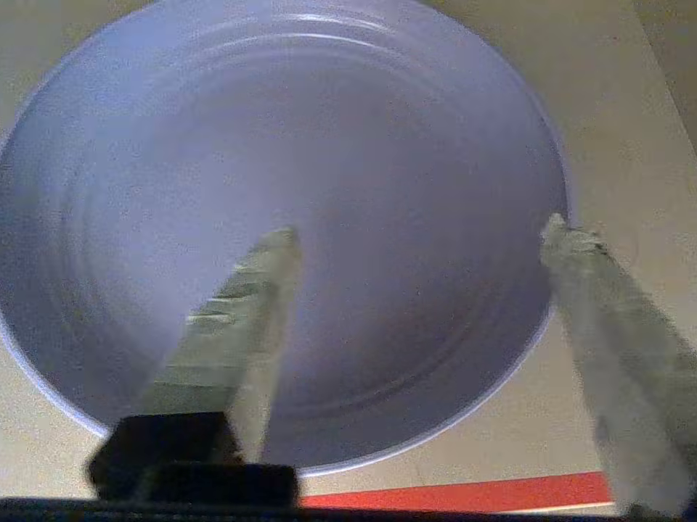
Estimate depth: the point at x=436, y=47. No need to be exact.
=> 0.21 metres.
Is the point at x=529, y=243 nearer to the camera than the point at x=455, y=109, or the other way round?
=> The point at x=529, y=243.
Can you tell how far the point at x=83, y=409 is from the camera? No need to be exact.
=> 0.14 metres.
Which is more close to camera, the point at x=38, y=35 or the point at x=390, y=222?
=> The point at x=390, y=222.
